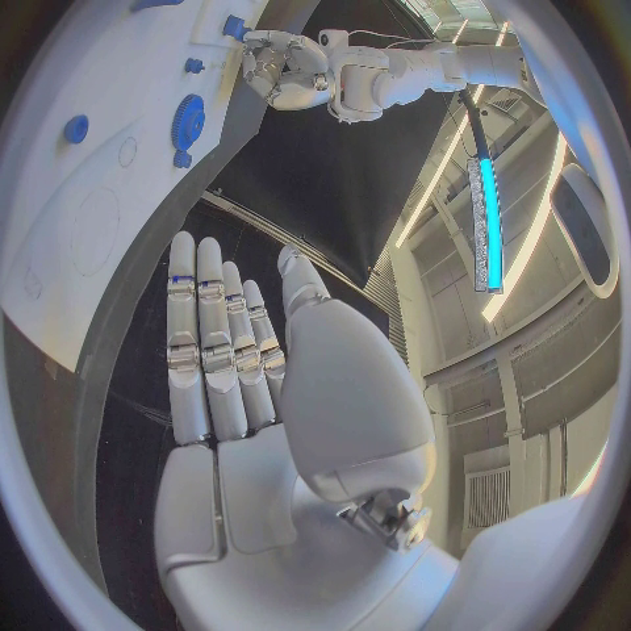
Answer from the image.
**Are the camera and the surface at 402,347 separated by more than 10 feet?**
nope

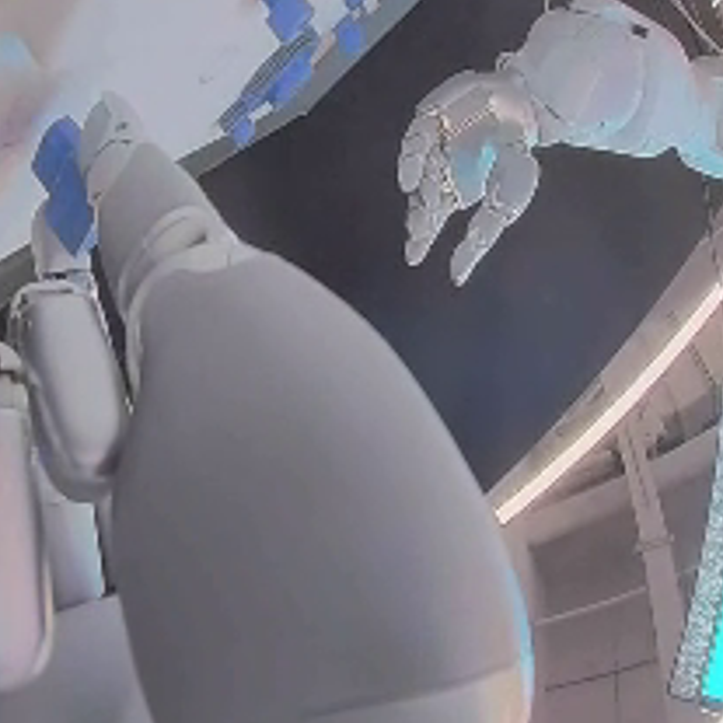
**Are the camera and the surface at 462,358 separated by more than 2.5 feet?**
yep

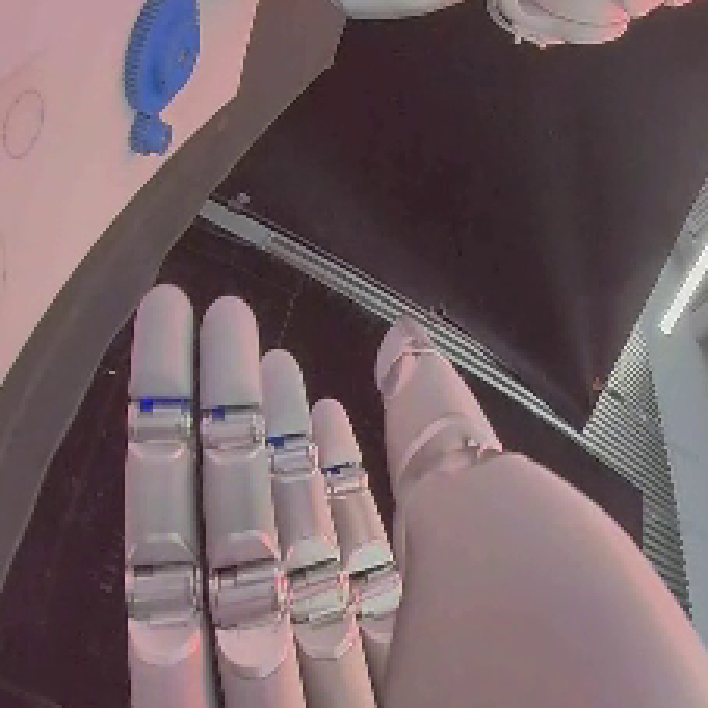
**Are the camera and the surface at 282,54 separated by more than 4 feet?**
nope

